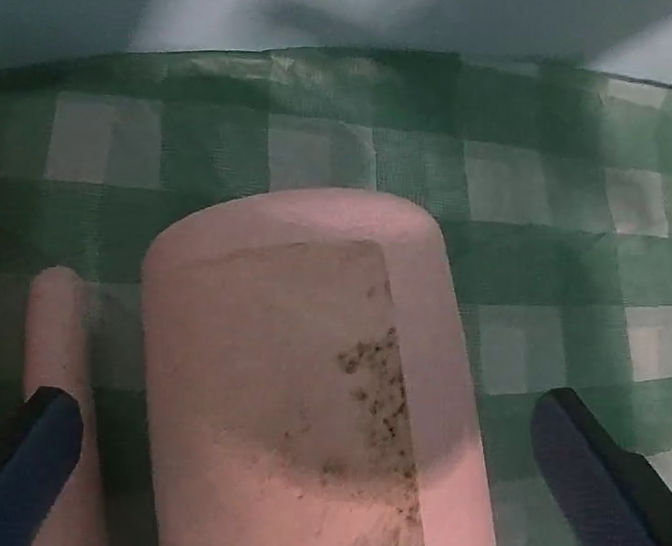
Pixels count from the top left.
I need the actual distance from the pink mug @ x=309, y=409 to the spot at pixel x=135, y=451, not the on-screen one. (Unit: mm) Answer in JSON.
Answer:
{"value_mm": 77}
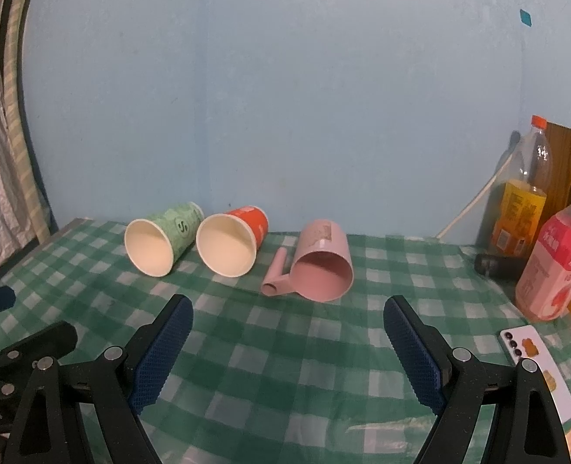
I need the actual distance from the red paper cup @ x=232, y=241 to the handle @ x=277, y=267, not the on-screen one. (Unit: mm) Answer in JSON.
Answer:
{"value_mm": 83}
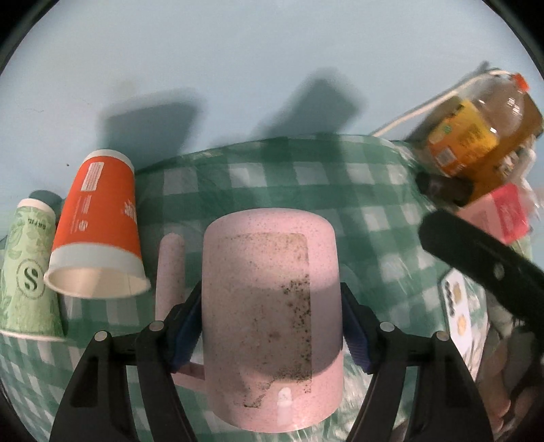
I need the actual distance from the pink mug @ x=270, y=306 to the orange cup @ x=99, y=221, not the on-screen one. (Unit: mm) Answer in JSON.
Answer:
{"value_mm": 117}
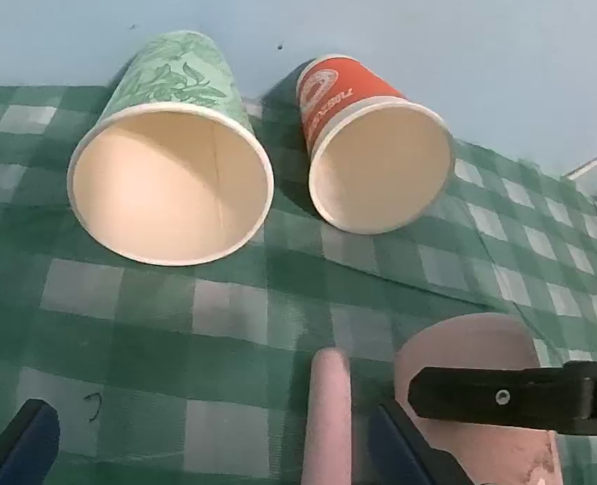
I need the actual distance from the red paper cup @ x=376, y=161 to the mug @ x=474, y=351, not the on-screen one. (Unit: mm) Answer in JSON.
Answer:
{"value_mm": 141}
